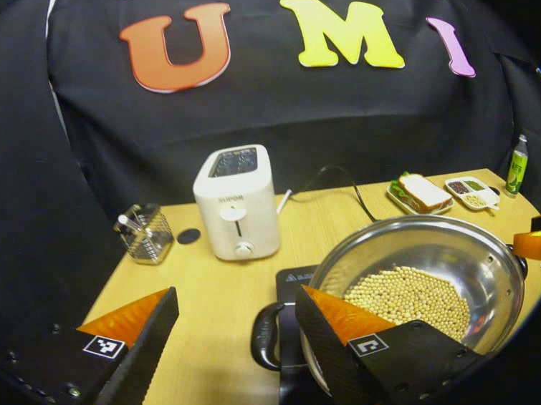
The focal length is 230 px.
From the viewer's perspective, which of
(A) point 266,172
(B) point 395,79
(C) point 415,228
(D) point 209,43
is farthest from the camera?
(B) point 395,79

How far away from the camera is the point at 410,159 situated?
61.6cm

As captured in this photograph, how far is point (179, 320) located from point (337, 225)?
1.103 ft

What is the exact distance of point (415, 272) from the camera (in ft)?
0.782

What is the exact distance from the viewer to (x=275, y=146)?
56.6 centimetres

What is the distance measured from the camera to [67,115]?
1.377 feet

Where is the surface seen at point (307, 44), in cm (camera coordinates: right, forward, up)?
(11.3, 44.7, 45.1)

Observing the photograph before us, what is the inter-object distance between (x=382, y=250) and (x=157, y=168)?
570mm

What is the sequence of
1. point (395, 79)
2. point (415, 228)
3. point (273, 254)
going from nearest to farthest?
point (415, 228)
point (273, 254)
point (395, 79)

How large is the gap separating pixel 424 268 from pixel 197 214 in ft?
1.520

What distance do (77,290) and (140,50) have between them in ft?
2.619

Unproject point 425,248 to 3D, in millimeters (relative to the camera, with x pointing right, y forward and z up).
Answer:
(204, 243, -68)

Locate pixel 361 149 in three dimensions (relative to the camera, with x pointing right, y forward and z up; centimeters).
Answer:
(25.8, 59.0, 16.3)

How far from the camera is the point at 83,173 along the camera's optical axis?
1.661ft

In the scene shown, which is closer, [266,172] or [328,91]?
[266,172]

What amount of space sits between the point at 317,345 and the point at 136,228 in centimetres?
33.2

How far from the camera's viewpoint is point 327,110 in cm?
53.3

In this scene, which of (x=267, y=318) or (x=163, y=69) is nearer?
(x=267, y=318)

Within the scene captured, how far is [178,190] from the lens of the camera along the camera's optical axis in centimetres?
60.2

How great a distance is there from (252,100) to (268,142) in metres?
0.126

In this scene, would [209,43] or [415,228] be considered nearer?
[415,228]

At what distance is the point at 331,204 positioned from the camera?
1.670ft

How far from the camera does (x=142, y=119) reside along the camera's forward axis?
488 millimetres
